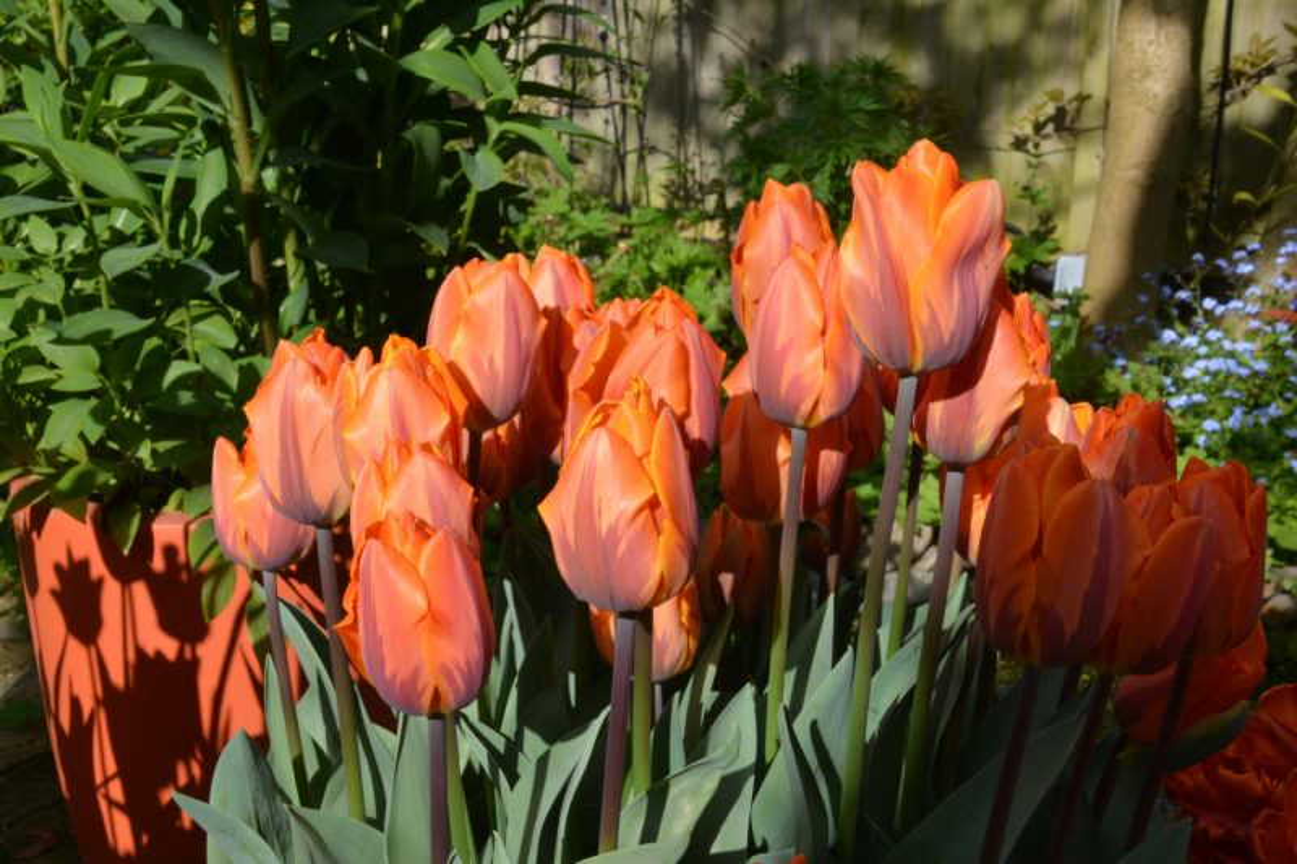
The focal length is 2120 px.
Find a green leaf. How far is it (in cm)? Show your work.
Pixel: (102, 172)
Edges: (51, 141), (153, 203)
Span in the image = √((153 - 51)² + (203 - 141)²) = 119 px
True span ≈ 5.5 cm
Distance from the camera = focal length × true span / span in the image = 2120 × 5.5 / 119 = 98.0 cm
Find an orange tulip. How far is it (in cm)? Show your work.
Pixel: (920, 260)
Edges: (910, 373), (929, 141)
Span in the image = √((929 - 910)² + (373 - 141)²) = 233 px
True span ≈ 7.0 cm
Distance from the camera = focal length × true span / span in the image = 2120 × 7.0 / 233 = 63.7 cm
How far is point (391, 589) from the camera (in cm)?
61.3
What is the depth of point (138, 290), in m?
1.072
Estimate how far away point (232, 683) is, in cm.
110.0
